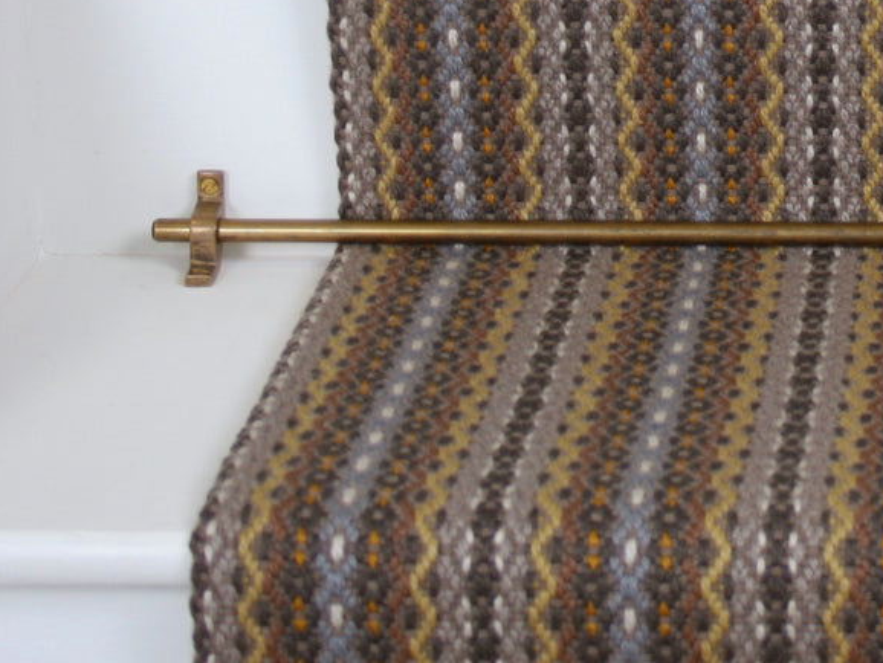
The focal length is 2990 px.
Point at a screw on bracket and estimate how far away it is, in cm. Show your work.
Position in the image: (207, 228)
Edge pixels: (200, 284), (213, 171)
Size in pixels = √((213 − 200)² + (284 − 171)²) = 114 px
Actual size ≈ 4.5 cm
Distance = focal length × actual size / size in pixels = 2990 × 4.5 / 114 = 118.0 cm
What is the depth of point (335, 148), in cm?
119.1
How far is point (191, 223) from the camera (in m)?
1.182
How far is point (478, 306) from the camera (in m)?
1.126
